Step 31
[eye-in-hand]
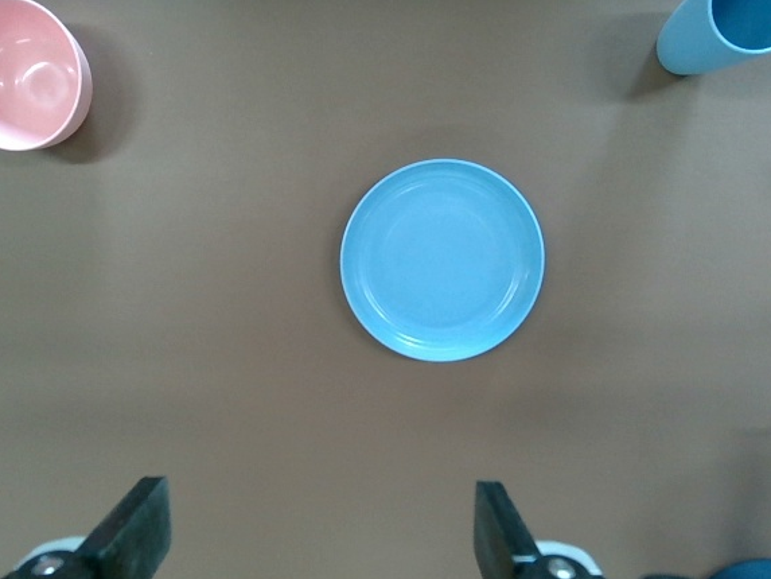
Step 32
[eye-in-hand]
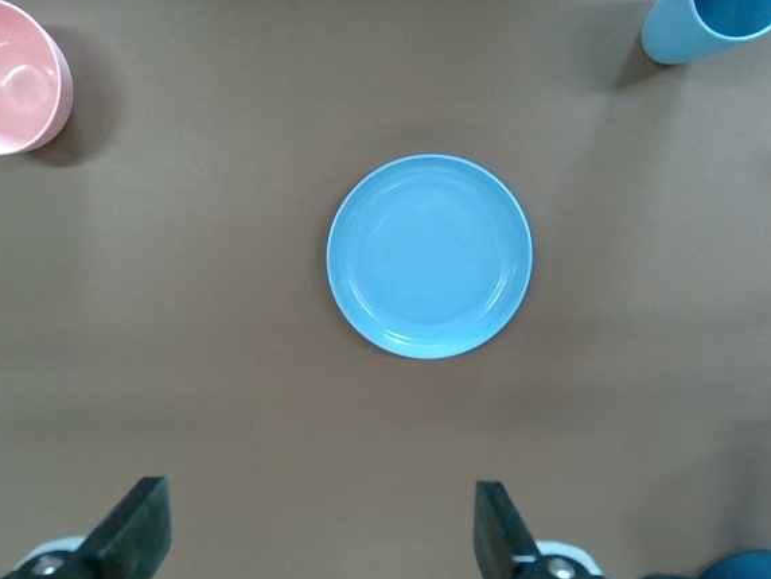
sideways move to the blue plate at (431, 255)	85 mm right
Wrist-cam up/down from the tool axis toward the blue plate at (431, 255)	up
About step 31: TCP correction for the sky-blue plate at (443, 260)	98 mm right, 61 mm up
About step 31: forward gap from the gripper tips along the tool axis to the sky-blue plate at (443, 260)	375 mm
